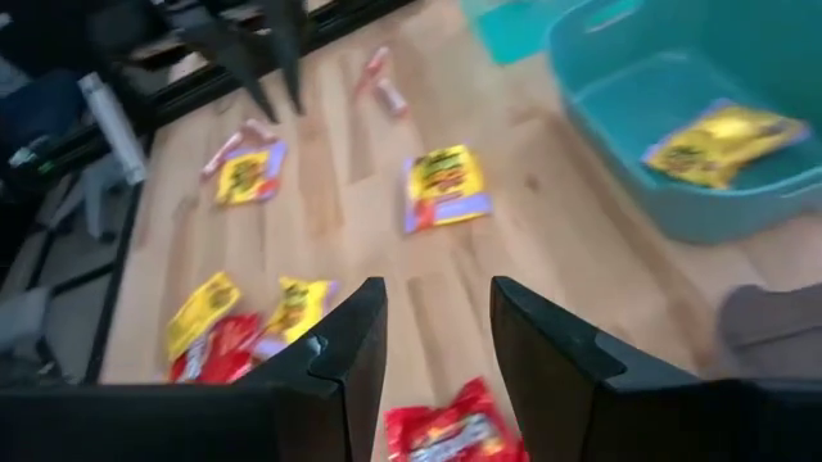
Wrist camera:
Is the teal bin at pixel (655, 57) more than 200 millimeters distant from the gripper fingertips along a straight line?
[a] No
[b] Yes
[b]
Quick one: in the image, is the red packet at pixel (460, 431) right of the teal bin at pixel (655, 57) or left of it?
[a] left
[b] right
[a]
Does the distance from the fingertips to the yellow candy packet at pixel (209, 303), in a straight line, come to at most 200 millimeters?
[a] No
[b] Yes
[a]
